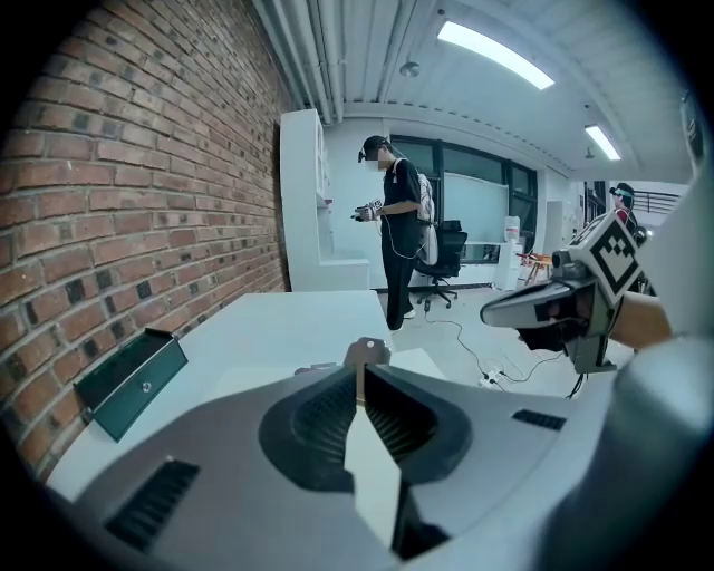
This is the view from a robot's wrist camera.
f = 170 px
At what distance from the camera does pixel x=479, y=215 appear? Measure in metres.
That's 2.607 metres.
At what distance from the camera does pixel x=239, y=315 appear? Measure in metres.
That's 0.512 metres.
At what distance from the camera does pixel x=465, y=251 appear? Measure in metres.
That's 2.765 metres.
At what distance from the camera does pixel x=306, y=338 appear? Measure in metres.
That's 0.404 metres.
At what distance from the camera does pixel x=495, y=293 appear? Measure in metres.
That's 2.382 metres.
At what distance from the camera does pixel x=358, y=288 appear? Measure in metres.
That's 1.254 metres.
